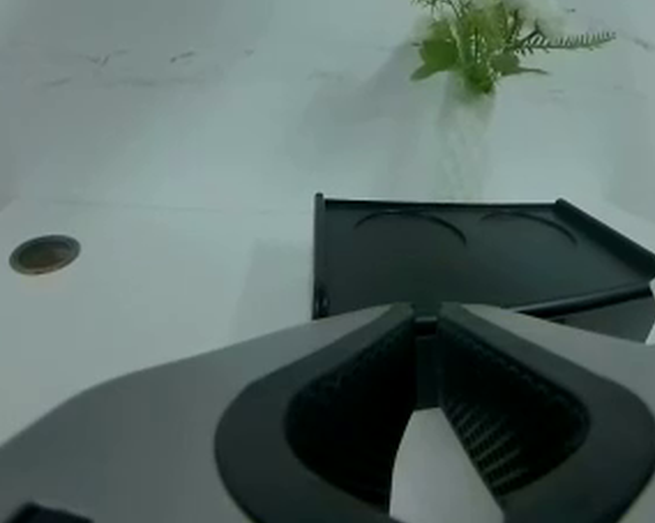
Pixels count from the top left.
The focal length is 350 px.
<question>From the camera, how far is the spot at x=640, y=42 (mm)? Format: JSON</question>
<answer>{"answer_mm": 342}</answer>
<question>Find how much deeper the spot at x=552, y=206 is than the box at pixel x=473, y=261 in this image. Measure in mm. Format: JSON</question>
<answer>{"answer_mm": 67}</answer>
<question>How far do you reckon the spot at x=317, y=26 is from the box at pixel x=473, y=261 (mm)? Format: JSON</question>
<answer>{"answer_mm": 281}</answer>
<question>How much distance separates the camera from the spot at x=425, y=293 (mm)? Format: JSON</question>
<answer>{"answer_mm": 187}</answer>
